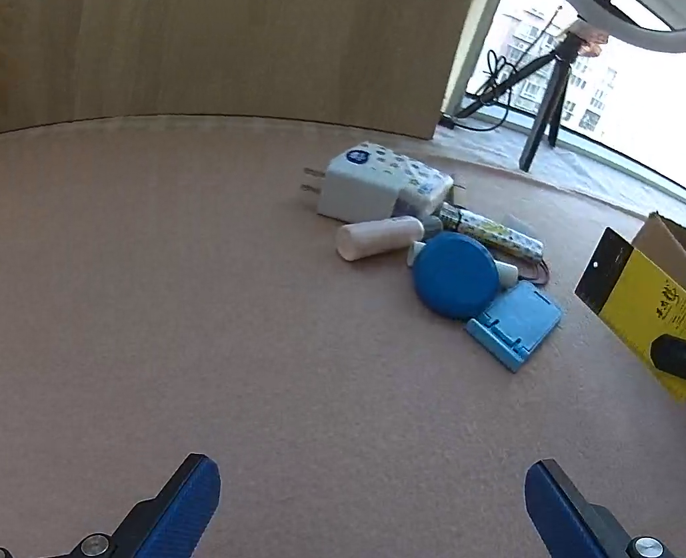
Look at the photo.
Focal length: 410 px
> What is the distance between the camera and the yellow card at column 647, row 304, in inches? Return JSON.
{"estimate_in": 6.7}
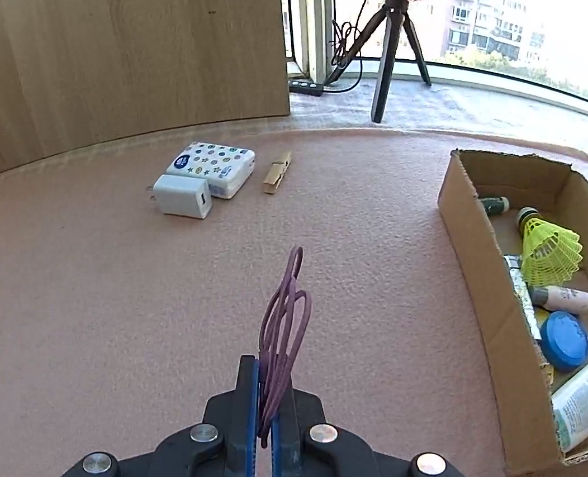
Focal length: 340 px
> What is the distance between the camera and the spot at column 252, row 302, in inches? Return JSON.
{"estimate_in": 9.9}
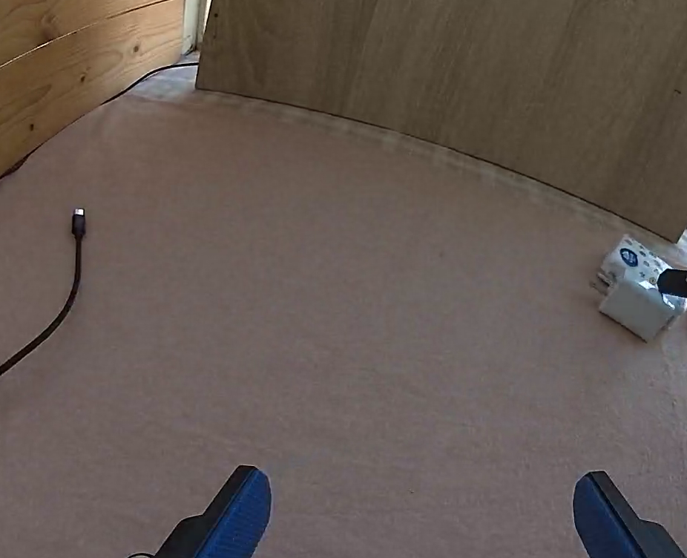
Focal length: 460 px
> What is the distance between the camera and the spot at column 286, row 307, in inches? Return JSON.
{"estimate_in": 9.8}
